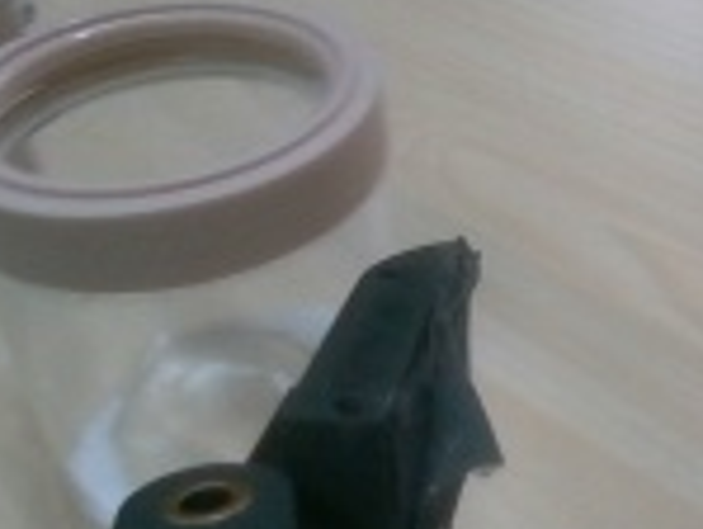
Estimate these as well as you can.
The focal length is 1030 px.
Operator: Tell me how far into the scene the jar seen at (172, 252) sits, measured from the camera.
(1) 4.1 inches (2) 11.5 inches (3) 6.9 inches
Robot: 3
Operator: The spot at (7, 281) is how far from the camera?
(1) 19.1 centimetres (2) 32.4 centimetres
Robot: 1
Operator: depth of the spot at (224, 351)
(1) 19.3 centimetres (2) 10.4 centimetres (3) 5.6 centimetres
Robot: 1
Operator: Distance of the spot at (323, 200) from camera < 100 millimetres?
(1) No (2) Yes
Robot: 1
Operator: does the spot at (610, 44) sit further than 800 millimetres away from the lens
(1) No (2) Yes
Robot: 1
